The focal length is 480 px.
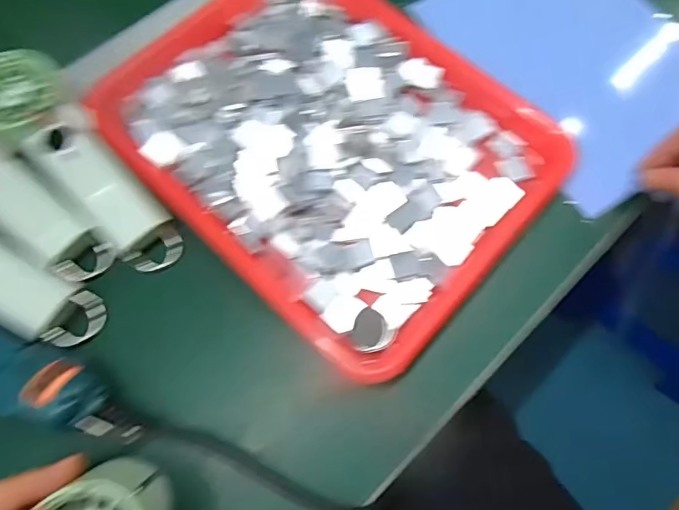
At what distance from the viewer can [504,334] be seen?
34.1 cm

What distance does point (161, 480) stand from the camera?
319 mm

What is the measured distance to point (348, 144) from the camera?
37.2 cm

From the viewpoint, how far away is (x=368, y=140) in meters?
0.374

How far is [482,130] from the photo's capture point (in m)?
0.378

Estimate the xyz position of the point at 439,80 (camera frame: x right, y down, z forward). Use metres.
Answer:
(0.085, -0.149, 0.388)

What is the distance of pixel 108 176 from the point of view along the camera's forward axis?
0.370 metres

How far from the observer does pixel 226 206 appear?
0.368 metres

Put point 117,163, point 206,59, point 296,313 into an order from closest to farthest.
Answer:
point 296,313, point 117,163, point 206,59

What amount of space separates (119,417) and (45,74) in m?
0.257

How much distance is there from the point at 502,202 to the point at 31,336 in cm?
34.2

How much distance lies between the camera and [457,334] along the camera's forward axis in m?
0.336

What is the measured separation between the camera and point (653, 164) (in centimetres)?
32.3

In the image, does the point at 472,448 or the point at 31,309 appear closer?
the point at 31,309

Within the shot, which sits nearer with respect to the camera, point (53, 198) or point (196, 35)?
point (53, 198)

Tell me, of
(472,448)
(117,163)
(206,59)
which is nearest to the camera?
(117,163)

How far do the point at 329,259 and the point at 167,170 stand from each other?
143 millimetres

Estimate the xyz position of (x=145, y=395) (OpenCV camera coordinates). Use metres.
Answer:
(-0.141, 0.101, 0.377)

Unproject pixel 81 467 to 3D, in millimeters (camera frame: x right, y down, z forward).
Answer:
(-146, 120, 300)

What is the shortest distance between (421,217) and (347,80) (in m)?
0.137

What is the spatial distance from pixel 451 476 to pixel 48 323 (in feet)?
1.353

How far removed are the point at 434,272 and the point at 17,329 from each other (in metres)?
0.285

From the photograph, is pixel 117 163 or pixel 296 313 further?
pixel 117 163
